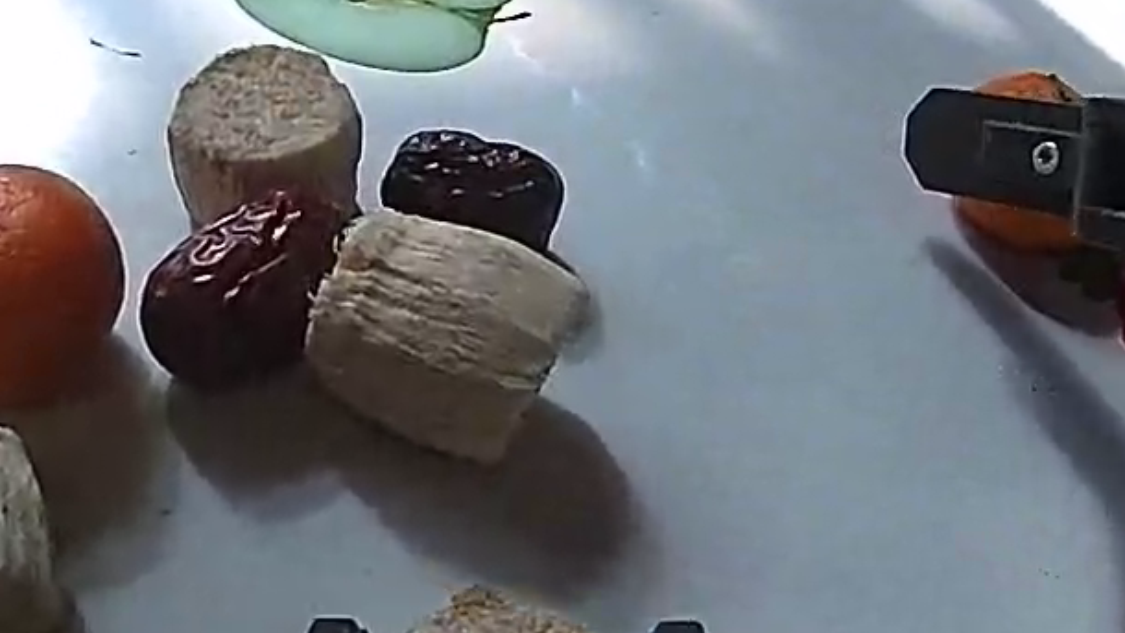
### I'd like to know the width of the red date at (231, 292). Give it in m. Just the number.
0.020

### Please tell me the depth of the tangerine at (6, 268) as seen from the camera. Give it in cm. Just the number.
12.5

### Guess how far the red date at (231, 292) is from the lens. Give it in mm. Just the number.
137

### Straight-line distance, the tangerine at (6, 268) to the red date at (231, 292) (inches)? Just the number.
1.1

